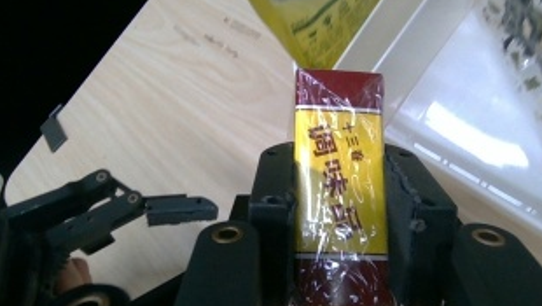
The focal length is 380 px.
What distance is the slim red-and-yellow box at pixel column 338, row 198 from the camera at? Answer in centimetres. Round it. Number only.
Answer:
9
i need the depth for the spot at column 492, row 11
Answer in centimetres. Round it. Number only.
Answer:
23
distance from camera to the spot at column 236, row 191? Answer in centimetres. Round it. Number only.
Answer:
30
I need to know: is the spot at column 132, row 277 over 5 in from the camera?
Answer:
yep
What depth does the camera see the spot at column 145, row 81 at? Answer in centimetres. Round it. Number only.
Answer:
39
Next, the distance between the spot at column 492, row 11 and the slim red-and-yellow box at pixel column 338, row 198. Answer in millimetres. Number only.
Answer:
212
